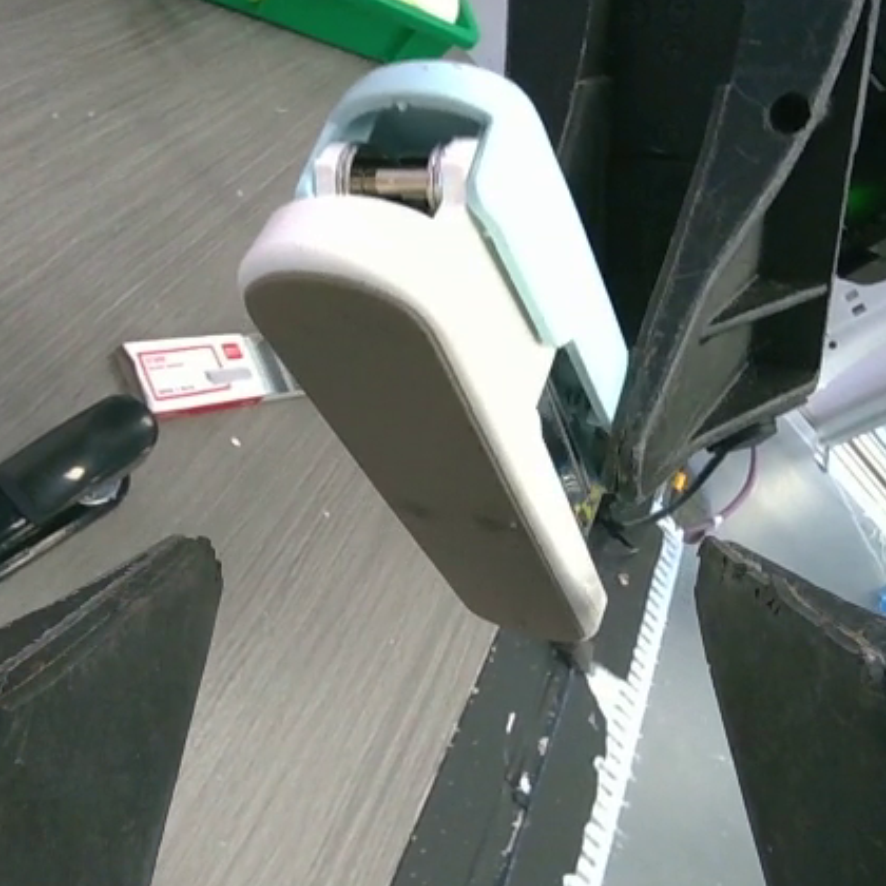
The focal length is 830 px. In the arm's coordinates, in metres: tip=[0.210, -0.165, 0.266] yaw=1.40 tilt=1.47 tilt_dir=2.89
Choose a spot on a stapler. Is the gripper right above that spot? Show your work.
Stapler: pixel (422, 285)
Spot straight below the gripper: (451, 548)
Error right in the picture ≈ -0.046 m
Error up in the picture ≈ -0.004 m
Picture right, in the arm's axes = (cos(yaw), sin(yaw)) = (cos(1.40), sin(1.40)) = (0.170, 0.985)
Picture up, in the arm's axes = (-sin(yaw), cos(yaw)) = (-0.985, 0.170)
Move = error right × picture right + error up × picture up = -0.046 × (0.170, 0.985) + (-0.004) × (-0.985, 0.170) = (-0.004, -0.046) m
Goal = tip + move = (0.210, -0.165) + (-0.004, -0.046) = (0.206, -0.211) m
Length of the move = √((-0.004)² + (-0.046)²) = 0.046 m
Lined up (within 0.02 m)? 0.046 ≥ 0.02, so no
